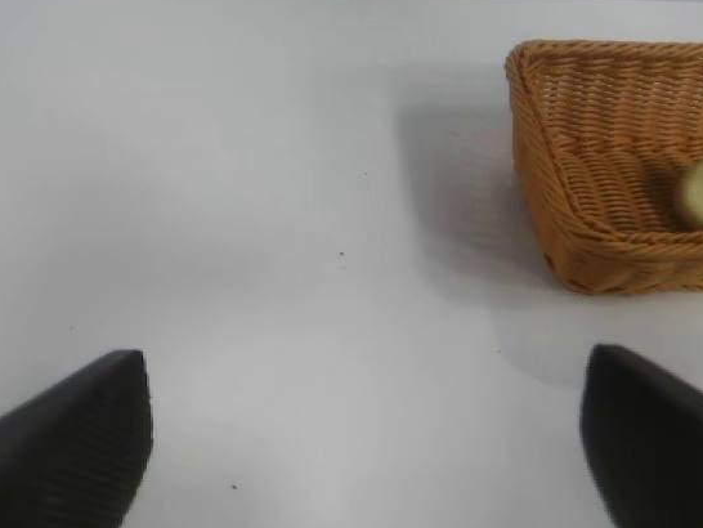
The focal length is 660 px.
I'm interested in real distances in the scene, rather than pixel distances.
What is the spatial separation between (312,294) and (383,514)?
0.15 metres

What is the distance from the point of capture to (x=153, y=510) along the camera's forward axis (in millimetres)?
348

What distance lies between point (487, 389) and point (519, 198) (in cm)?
17.1

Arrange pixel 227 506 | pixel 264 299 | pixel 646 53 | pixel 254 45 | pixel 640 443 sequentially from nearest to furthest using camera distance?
pixel 640 443
pixel 227 506
pixel 264 299
pixel 646 53
pixel 254 45

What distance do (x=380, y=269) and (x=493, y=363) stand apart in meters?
0.10

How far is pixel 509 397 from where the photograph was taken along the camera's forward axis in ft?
1.30

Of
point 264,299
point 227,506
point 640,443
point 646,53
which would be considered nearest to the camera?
point 640,443

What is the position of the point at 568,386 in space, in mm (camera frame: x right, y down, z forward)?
(132, 75, 403)

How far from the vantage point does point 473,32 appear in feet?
2.10

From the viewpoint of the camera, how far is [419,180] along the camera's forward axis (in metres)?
0.51

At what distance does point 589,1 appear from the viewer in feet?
2.26

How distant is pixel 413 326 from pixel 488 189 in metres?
0.14

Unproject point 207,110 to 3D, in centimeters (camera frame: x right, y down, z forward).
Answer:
(-11.7, -12.5, 54.6)

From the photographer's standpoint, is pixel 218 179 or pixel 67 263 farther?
pixel 218 179

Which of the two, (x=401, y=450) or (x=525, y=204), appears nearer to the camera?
(x=401, y=450)

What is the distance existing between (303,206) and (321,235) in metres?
0.03

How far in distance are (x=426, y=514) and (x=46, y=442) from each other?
29.5 cm

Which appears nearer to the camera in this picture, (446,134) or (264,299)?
(264,299)

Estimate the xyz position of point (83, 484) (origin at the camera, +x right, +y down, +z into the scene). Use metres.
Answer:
(-0.039, 0.032, 0.100)

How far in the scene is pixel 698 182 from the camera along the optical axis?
1.541ft

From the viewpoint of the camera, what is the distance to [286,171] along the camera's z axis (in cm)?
50.8

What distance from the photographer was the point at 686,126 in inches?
20.82

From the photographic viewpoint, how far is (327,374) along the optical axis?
0.40m
